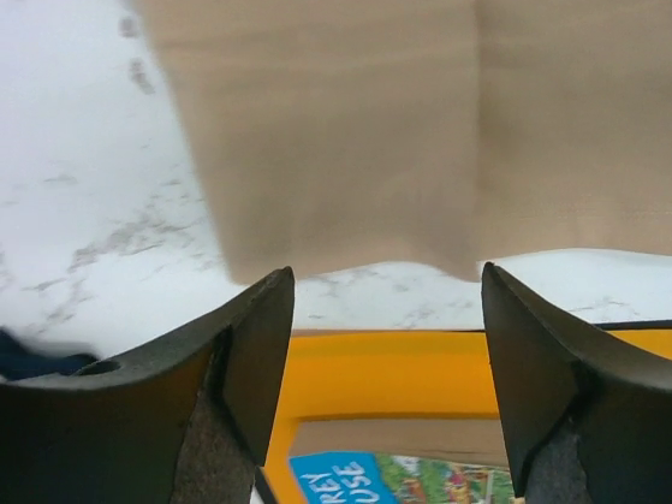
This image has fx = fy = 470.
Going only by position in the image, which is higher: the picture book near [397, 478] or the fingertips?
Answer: The fingertips.
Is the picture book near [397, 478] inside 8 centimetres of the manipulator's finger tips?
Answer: No.
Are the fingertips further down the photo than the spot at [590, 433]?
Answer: No.
